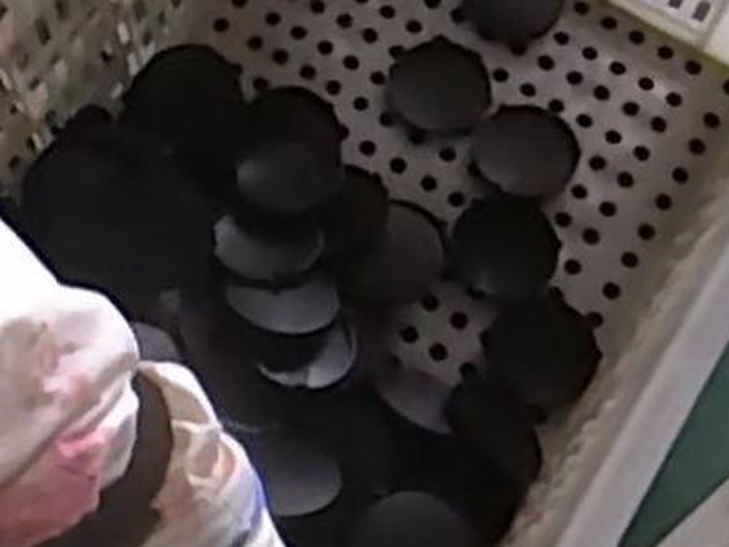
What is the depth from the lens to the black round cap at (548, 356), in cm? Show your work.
Edge pixels: (498, 313), (587, 387)
Real size across the view ≈ 6.7 cm
Apparent size = √((587 − 498)² + (387 − 313)²) = 116 px
Focal length ≈ 1260 px
Distance = focal length × real size ÷ apparent size = 1260 × 6.7 ÷ 116 = 72.8 cm
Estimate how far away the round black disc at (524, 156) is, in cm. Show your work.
Edge pixels: (469, 155), (579, 155)
Real size across the view ≈ 6.7 cm
Apparent size = 579 − 469 = 110 px
Distance = focal length × real size ÷ apparent size = 1260 × 6.7 ÷ 110 = 76.7 cm
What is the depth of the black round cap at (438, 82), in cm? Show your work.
Edge pixels: (384, 92), (491, 92)
Real size across the view ≈ 6.7 cm
Apparent size = 491 − 384 = 107 px
Distance = focal length × real size ÷ apparent size = 1260 × 6.7 ÷ 107 = 78.9 cm
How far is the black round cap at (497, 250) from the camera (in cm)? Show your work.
Edge pixels: (447, 245), (561, 245)
Real size across the view ≈ 6.7 cm
Apparent size = 561 − 447 = 114 px
Distance = focal length × real size ÷ apparent size = 1260 × 6.7 ÷ 114 = 74.1 cm
